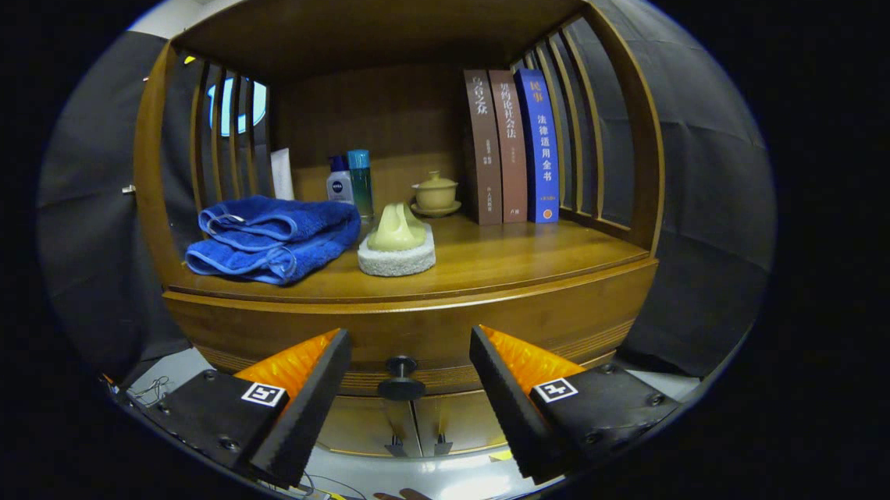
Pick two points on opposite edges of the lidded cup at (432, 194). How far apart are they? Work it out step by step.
Physical size ≈ 6.9 cm
Edge pixels: (414, 194), (456, 194)
Size in the image = 456 - 414 = 42 px
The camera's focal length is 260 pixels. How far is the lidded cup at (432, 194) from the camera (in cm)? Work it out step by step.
Depth = focal length · physical size / size in the image = 260 · 6.9 / 42 = 42.7 cm
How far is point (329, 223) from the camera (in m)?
0.283
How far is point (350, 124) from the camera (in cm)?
47.1
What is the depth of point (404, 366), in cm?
16.7
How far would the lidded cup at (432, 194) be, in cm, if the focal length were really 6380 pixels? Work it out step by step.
Depth = focal length · physical size / size in the image = 6380 · 6.9 / 42 = 1048.1 cm
